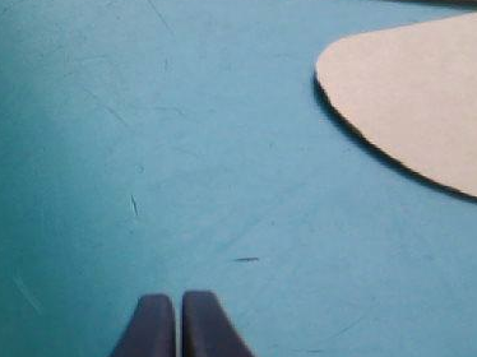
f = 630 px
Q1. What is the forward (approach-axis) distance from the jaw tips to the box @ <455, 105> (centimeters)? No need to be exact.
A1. 16 cm.

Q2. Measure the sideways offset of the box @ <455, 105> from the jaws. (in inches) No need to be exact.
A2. Right 5 in.

